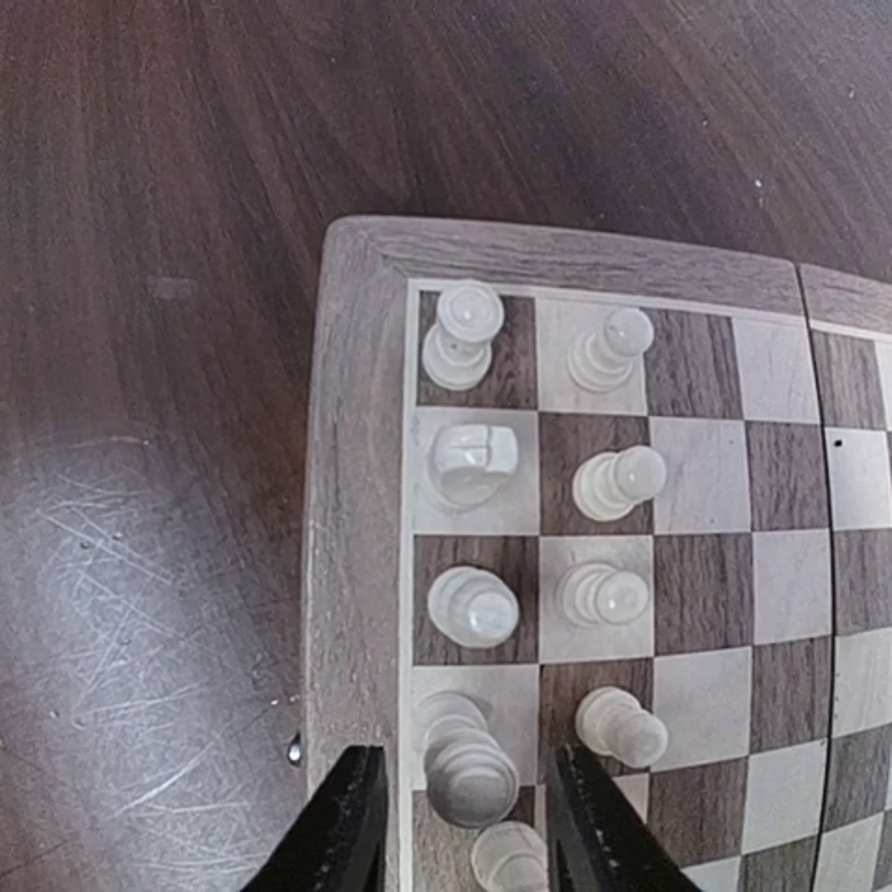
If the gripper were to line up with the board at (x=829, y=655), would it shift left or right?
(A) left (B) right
B
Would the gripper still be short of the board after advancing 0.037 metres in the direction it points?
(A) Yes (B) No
A
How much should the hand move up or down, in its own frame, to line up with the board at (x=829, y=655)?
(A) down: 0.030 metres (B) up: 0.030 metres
A
